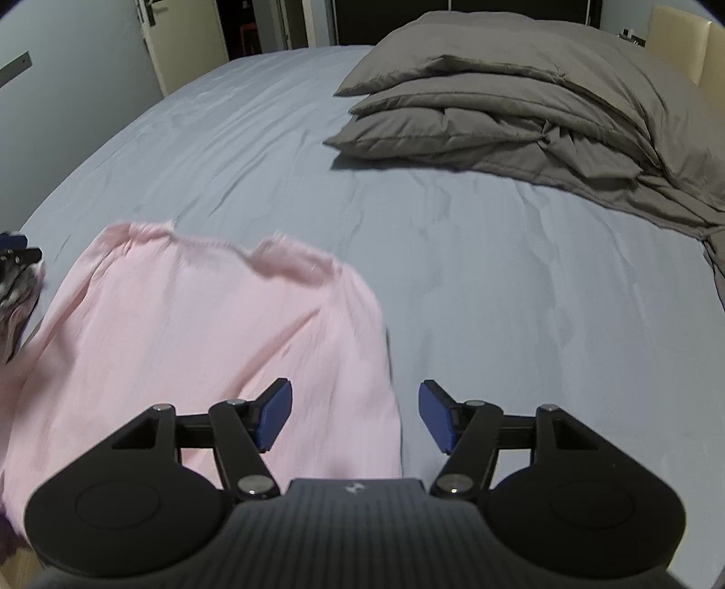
Distance from camera to the surface at (628, 387): does it exceed 13 centimeters? True or false?
True.
Distance from camera to the surface at (609, 233): does it exceed 20 centimeters? True or false?
True.
Distance from camera to the surface at (547, 319): does it exceed 20 centimeters? True or false?
True.
Distance from camera to the surface at (119, 77): does it exceed 90 centimeters? True or false?
True.
Distance from camera to the surface at (570, 137): does it exceed 70 centimeters? True or false?
False.
